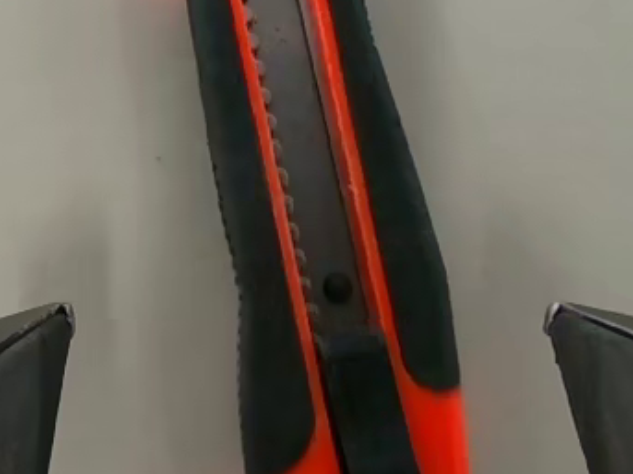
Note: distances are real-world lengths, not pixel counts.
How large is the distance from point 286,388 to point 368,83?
0.052 m

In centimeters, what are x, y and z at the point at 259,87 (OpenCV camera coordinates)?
(-1.0, -2.5, 12.6)

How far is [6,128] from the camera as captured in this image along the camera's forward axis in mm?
128

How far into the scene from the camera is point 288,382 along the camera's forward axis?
0.117 meters

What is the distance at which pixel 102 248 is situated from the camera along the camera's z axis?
0.127 meters

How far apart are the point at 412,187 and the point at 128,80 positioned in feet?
0.173

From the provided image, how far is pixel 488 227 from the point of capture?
13.5 cm

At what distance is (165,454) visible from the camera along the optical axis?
0.125 m

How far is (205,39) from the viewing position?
0.126 m

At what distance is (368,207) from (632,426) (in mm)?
54

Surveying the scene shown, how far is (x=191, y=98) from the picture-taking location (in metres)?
0.130

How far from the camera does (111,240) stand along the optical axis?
128 mm

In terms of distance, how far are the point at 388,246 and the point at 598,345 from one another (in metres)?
0.038

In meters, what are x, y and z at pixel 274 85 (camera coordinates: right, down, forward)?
(-0.007, -0.026, 0.127)

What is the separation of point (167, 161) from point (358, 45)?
3.8cm

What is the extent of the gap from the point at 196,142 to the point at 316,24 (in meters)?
0.029

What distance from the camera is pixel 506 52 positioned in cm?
13.7

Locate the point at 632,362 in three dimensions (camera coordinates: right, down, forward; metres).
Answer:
(0.036, 0.015, 0.087)
